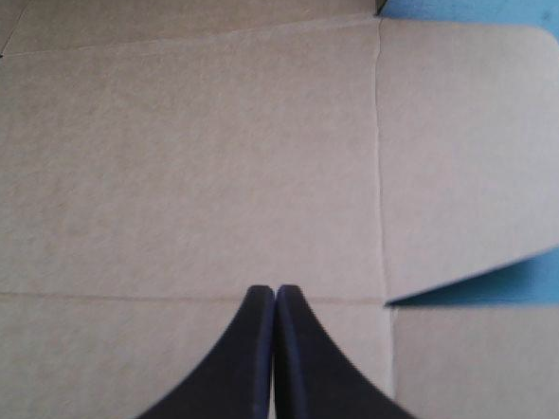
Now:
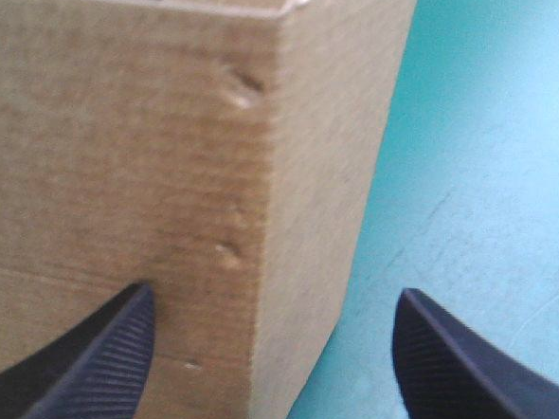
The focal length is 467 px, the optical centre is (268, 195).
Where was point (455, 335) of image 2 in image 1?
on the gripper
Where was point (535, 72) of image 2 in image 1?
out of view
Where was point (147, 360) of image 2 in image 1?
on the gripper
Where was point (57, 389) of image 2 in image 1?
on the gripper
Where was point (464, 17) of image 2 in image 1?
out of view
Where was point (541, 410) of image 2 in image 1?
on the gripper
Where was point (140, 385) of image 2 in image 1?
on the gripper
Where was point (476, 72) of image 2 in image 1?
out of view
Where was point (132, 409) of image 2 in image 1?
on the gripper
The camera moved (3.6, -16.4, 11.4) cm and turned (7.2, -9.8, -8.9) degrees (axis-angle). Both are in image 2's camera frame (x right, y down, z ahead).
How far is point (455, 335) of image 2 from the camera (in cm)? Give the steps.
Same point in image 1: it moves with the camera, so can't triangulate
Estimated depth ~ 9.4 cm
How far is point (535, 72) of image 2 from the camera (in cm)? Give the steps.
Same point in image 1: out of view, so can't triangulate
Estimated depth ~ 37.4 cm
